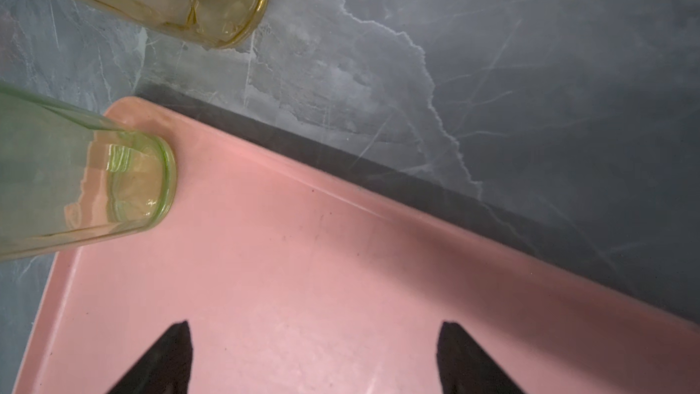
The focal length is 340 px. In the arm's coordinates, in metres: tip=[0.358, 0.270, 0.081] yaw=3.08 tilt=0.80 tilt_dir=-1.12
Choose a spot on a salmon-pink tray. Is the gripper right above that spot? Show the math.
Salmon-pink tray: at (313, 280)
Going straight down, the gripper lands at: (370, 296)
Gap right in the image ~ -0.027 m
Gap up in the image ~ 0.004 m
Image right, in the arm's axes = (cos(yaw), sin(yaw)) = (cos(3.08), sin(3.08)) = (-0.998, 0.062)
Image up, in the arm's axes = (-sin(yaw), cos(yaw)) = (-0.062, -0.998)
Move = gap right * image right + gap up * image up = -0.027 * (-0.998, 0.062) + 0.004 * (-0.062, -0.998) = (0.027, -0.006) m
New position = tip + move = (0.358, 0.270) + (0.027, -0.006) = (0.385, 0.264) m
Length of the move = sqrt(0.027**2 + (-0.006)**2) = 0.028 m
Lined up (within 0.02 m)? 0.028 >= 0.02, so no
